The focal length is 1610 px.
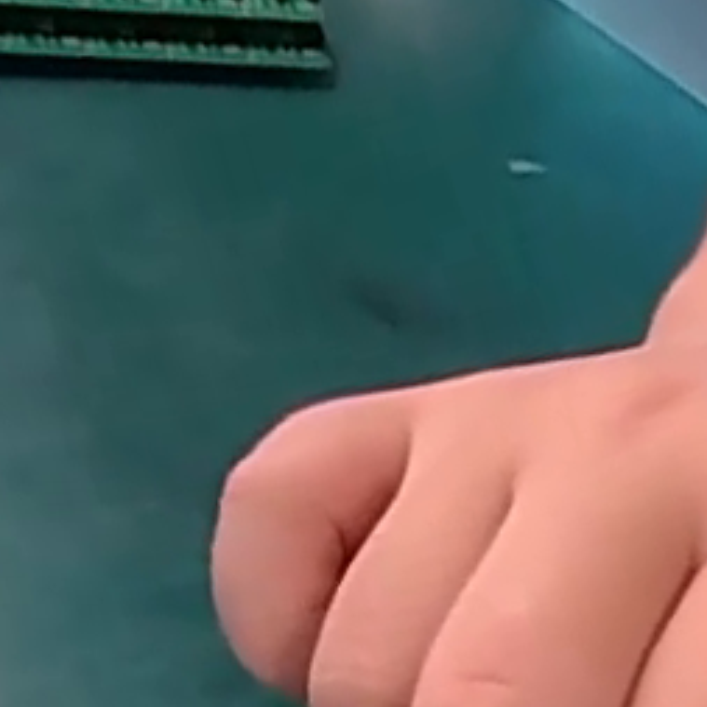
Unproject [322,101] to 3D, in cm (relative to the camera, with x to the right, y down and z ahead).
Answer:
(-0.9, -6.7, 43.9)

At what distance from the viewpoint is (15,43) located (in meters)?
0.431

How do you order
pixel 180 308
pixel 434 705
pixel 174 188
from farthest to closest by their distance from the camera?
1. pixel 174 188
2. pixel 180 308
3. pixel 434 705

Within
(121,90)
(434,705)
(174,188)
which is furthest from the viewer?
(121,90)

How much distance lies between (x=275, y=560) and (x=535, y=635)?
0.040 meters

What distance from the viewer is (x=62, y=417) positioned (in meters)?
0.291

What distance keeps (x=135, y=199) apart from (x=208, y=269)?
0.032 m

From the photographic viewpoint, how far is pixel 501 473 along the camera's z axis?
17.8 centimetres

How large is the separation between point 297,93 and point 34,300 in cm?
14.0

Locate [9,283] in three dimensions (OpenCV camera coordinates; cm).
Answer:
(-7.1, -1.5, 32.9)

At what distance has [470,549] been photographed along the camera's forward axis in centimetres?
17.2

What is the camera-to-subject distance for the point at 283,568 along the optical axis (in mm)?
185

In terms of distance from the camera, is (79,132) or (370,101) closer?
(79,132)

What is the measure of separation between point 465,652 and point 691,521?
2.8 centimetres

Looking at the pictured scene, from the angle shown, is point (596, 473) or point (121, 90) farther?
point (121, 90)

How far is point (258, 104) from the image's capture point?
1.412 feet

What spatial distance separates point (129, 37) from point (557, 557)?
30.4cm

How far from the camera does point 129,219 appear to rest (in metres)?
0.366

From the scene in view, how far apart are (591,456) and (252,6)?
0.300 metres

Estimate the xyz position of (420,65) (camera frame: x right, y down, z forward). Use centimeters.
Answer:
(1.9, -8.1, 46.7)

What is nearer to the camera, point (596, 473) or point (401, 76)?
point (596, 473)

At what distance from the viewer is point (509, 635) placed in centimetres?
15.5
